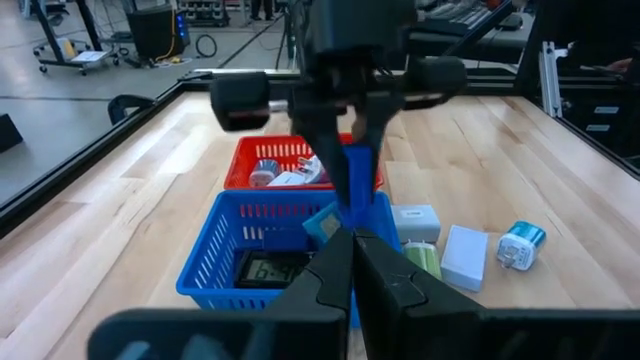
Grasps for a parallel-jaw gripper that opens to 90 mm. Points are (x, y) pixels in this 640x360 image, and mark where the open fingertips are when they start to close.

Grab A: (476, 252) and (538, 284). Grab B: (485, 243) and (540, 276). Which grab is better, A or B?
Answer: B

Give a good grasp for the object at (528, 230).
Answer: [[472, 252], [563, 252]]

